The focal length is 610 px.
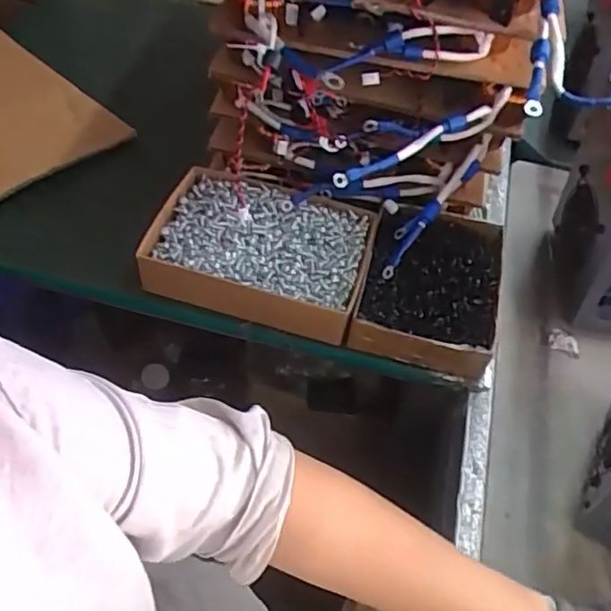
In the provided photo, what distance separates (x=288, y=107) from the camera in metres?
0.595

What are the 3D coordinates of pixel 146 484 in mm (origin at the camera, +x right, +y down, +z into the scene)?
(-87, 98, 333)

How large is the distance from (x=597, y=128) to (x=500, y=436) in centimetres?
40.4

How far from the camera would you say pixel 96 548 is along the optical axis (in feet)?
0.993

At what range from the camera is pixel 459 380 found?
57.2 centimetres

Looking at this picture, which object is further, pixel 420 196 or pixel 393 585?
pixel 420 196

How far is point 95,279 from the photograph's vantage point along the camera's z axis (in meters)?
0.599

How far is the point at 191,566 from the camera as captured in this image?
55.8cm

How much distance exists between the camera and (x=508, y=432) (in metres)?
0.550

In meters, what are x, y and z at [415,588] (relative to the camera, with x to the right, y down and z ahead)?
(0.070, 0.181, 0.391)

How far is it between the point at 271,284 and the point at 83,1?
2.145 feet

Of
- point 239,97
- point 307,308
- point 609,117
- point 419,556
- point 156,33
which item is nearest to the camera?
point 419,556

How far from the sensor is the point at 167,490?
0.342m

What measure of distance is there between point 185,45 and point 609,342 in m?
0.699

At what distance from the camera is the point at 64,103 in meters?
0.749

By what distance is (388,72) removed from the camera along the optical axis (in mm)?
536

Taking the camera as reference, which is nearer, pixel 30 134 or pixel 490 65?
pixel 490 65

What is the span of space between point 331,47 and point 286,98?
65 millimetres

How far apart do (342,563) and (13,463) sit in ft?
0.758

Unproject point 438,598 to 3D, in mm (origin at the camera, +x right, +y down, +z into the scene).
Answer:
(84, 186, 387)

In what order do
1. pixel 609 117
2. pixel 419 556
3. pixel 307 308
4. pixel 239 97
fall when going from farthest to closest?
pixel 609 117 → pixel 239 97 → pixel 307 308 → pixel 419 556

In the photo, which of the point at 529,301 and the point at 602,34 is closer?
the point at 529,301

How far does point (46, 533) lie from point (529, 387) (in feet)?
1.486
